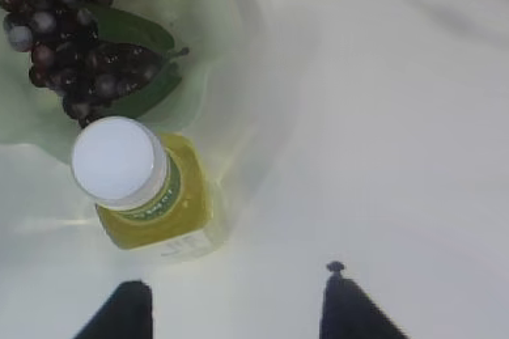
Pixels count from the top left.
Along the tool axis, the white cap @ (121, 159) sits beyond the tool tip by 16.2 centimeters.
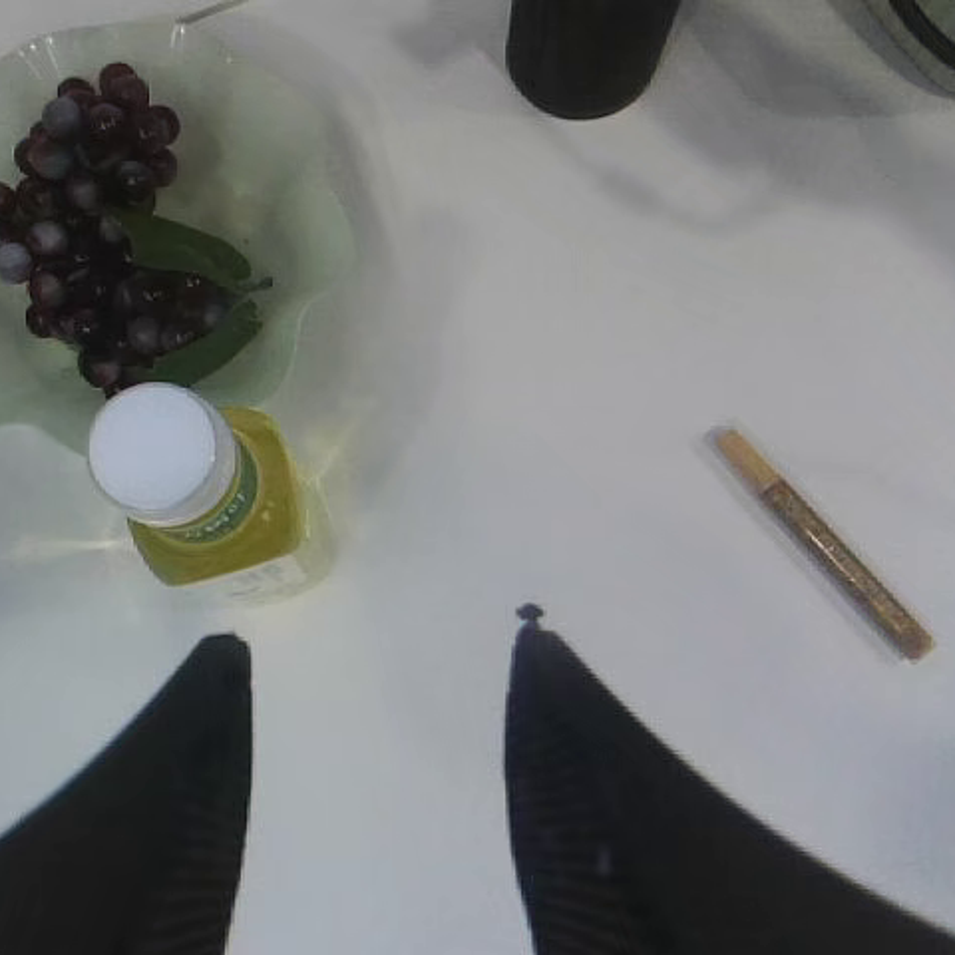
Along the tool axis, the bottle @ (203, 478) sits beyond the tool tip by 15.6 centimeters.
